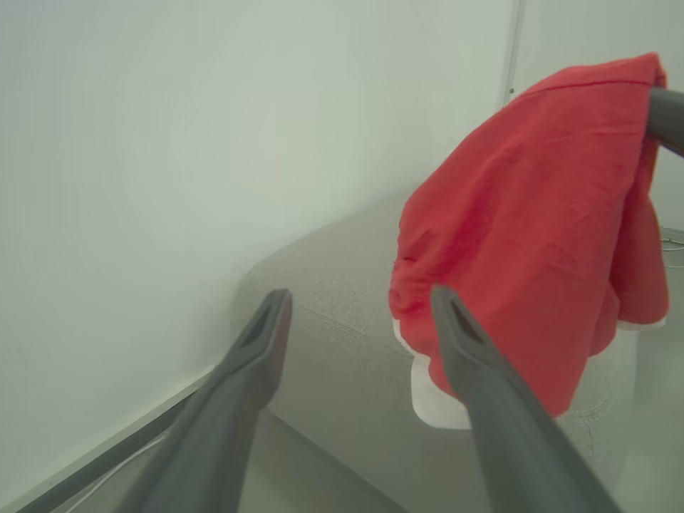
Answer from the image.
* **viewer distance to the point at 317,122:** 76.2 centimeters
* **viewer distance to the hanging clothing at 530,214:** 16.0 centimeters
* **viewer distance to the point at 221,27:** 55.4 centimeters
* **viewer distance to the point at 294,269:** 52.9 centimeters
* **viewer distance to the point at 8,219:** 42.8 centimeters
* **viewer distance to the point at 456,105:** 124.8 centimeters
